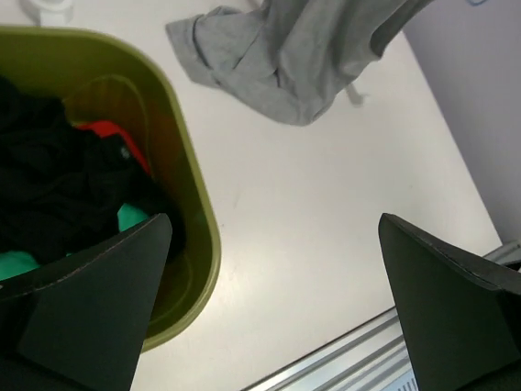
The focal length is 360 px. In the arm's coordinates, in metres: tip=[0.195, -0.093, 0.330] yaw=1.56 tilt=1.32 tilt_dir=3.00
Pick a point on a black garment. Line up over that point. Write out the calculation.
Black garment: pixel (58, 182)
Going straight down, the gripper lands at: (146, 290)
Offset right in the picture: about -0.097 m
Offset up in the picture: about 0.055 m
Picture right, in the arm's axes = (cos(yaw), sin(yaw)) = (cos(1.56), sin(1.56)) = (0.011, 1.000)
Picture up, in the arm's axes = (-sin(yaw), cos(yaw)) = (-1.000, 0.011)
Move = offset right * picture right + offset up * picture up = -0.097 * (0.011, 1.000) + 0.055 * (-1.000, 0.011) = (-0.056, -0.096) m
Target = tip + move = (0.195, -0.093) + (-0.056, -0.096) = (0.139, -0.189) m
Length of the move = sqrt((-0.056)^2 + (-0.096)^2) = 0.111 m
Lined up before the move (within 0.02 m)? 0.111 >= 0.02, so no
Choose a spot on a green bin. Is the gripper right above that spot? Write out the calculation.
Green bin: pixel (48, 61)
Going straight down, the gripper lands at: (146, 290)
Offset right in the picture: about -0.133 m
Offset up in the picture: about 0.181 m
Picture right, in the arm's axes = (cos(yaw), sin(yaw)) = (cos(1.56), sin(1.56)) = (0.011, 1.000)
Picture up, in the arm's axes = (-sin(yaw), cos(yaw)) = (-1.000, 0.011)
Move = offset right * picture right + offset up * picture up = -0.133 * (0.011, 1.000) + 0.181 * (-1.000, 0.011) = (-0.182, -0.131) m
Target = tip + move = (0.195, -0.093) + (-0.182, -0.131) = (0.013, -0.224) m
Length of the move = sqrt((-0.182)^2 + (-0.131)^2) = 0.224 m
Lined up (within 0.02 m)? 0.224 >= 0.02, so no
